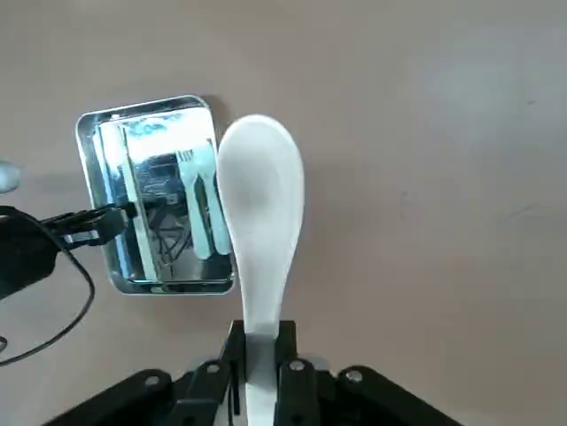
Query: What distance is the white plastic spoon at (x=260, y=213) from the camera at? [m] Roughly is fine.
Result: The white plastic spoon at (x=260, y=213) sits about 0.14 m away.
Query: The white plastic spoon at (x=260, y=213) and the surface at (x=266, y=141): distance? [m] Roughly is fine.
Result: Close to 0.03 m.
Query: Looking at this photo, is the surface at (x=183, y=334) or the surface at (x=244, y=85) farther from where the picture was taken?
Result: The surface at (x=183, y=334) is further.
Query: How much distance lies between the surface at (x=373, y=60) and the surface at (x=275, y=29), point to point? [m] Roughly is fine.
Result: That's roughly 0.12 m.
Query: How far off is the surface at (x=275, y=29) from whoever took this picture? [m] Roughly is fine.
Result: I'd say 0.40 m.
Query: Is it more than 0.32 m from the camera to the surface at (x=266, y=141)? Return a boolean.
Result: False
Query: How far back from the lens is the surface at (x=422, y=238)? [m] Roughly is fine.
Result: It's 0.41 m away.
